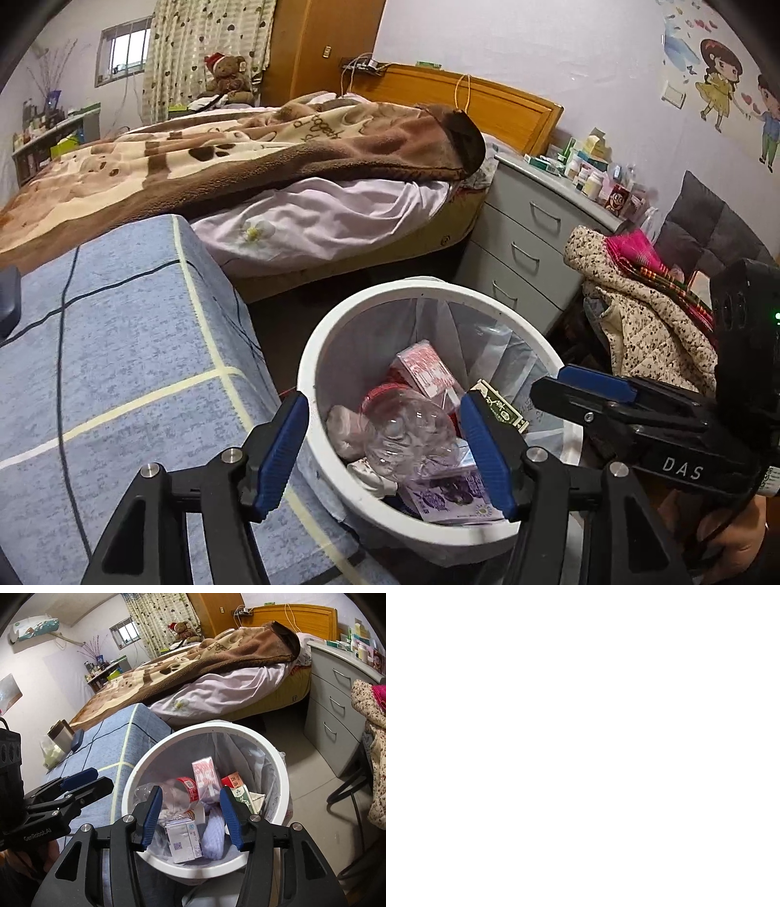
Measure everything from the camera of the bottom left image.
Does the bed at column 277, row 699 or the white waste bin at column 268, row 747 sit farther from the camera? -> the bed
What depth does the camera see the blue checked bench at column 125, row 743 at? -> 13.3 inches
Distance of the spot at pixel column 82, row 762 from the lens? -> 14.4 inches
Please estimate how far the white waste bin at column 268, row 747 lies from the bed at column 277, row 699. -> 21.6 inches
